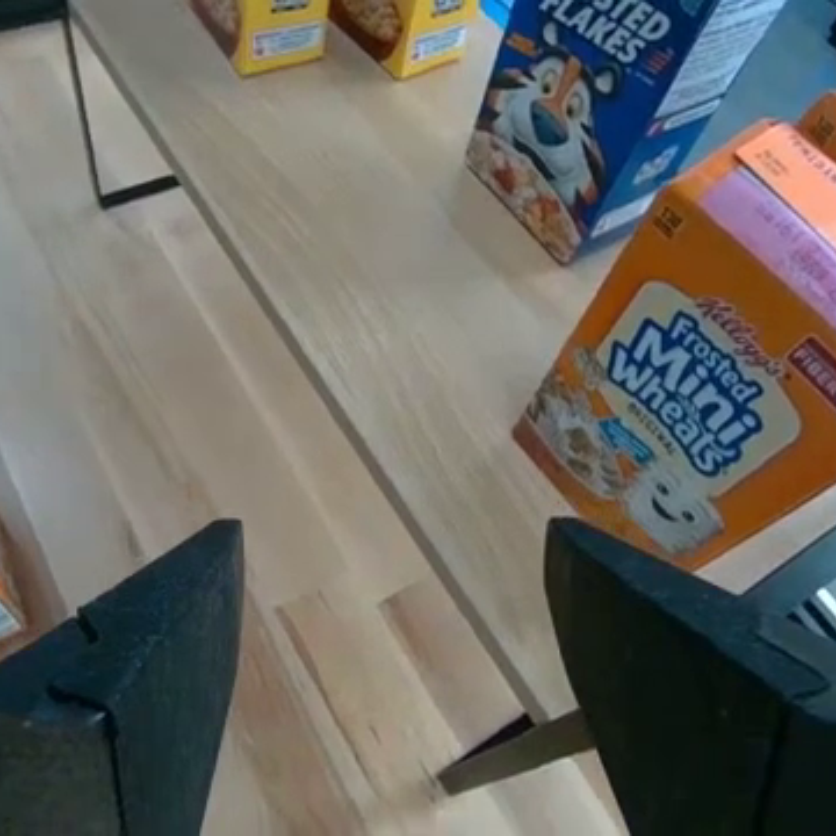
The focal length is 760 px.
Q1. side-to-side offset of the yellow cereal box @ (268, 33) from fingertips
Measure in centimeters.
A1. left 4.1 cm

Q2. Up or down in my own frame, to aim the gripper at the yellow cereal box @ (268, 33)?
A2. up

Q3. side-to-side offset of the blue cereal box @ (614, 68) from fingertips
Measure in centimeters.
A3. right 8.3 cm

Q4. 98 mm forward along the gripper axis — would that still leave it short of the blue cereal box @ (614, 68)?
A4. yes

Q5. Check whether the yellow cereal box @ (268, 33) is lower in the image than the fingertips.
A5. no

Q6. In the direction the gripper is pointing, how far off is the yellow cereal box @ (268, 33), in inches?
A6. about 11.1 in

